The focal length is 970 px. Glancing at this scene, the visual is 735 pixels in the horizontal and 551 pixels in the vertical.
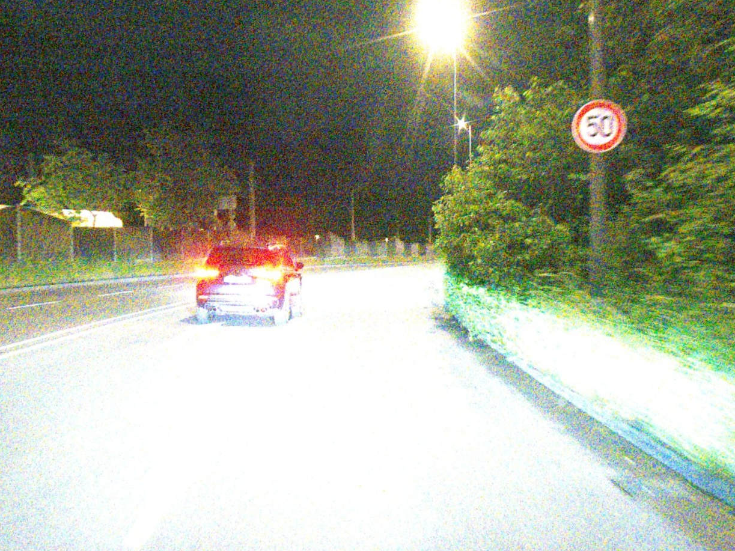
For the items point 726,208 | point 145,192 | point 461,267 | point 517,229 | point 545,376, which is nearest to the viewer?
point 726,208

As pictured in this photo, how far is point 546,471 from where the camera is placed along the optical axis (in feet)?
23.0

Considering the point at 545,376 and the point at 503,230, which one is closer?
the point at 545,376

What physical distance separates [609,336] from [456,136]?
35.7 meters

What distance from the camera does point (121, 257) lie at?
4364cm

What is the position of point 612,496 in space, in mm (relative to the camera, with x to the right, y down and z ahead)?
(1564, 1345, 6326)

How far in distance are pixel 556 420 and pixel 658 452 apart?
1.80 meters

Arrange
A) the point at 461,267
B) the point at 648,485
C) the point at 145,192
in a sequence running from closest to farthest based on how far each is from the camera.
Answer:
the point at 648,485, the point at 461,267, the point at 145,192

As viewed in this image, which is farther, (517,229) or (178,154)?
(178,154)

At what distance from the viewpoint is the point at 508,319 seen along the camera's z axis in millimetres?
14766

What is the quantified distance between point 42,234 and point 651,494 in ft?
113

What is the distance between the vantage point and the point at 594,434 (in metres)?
8.38

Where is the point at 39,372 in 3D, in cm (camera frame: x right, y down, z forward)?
(-392, 111, 1146)

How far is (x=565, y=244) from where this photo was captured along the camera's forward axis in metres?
15.5

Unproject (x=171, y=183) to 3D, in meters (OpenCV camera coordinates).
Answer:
(-10.50, -4.71, 51.51)

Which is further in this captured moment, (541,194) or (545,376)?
(541,194)

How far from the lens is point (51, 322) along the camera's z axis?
1814cm

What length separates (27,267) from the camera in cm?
3326

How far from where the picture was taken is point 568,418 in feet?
30.2

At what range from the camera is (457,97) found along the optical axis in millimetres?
44079

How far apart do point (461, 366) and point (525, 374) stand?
1.15 meters

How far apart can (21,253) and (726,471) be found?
3371 centimetres

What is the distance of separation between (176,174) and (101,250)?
8845 mm
